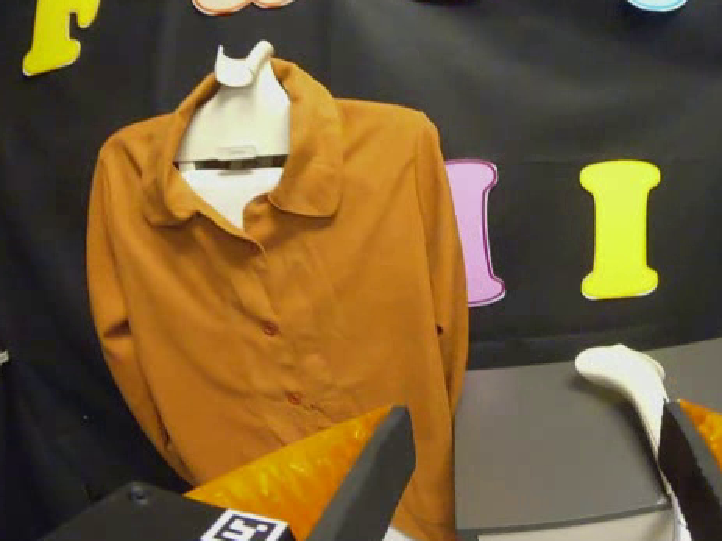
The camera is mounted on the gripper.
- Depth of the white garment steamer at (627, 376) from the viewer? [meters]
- 0.524 m
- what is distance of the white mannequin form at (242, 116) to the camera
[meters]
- 0.518 m
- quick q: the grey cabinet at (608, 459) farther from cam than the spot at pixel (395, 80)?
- nope
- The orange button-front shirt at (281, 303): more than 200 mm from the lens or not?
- yep
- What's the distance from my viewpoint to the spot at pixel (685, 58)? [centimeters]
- 76.7 cm
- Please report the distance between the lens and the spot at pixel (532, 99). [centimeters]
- 83.6 cm
